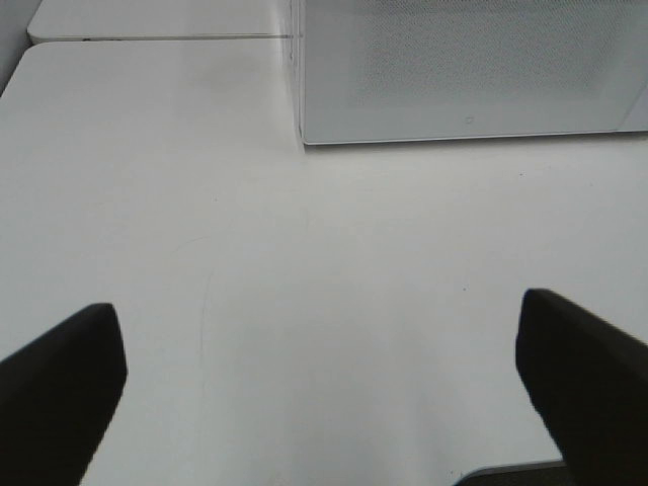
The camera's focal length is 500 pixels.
In the gripper's forward direction, the gap from the tips to the microwave seen at (388, 70) measures 39.9 cm.
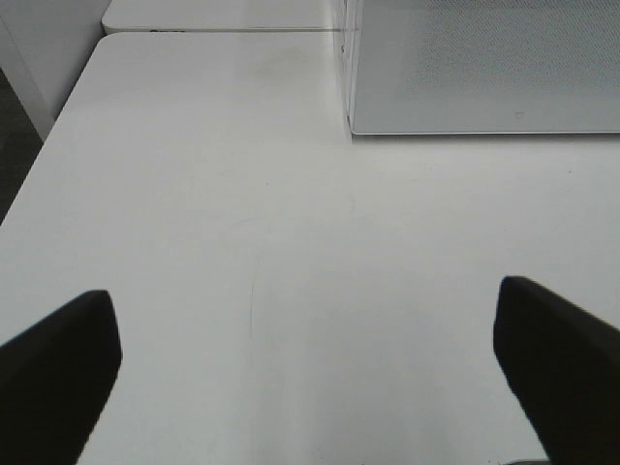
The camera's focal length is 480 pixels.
In the gripper's forward direction, the gap from the tips to the microwave seen at (431, 67) measures 36.5 cm.
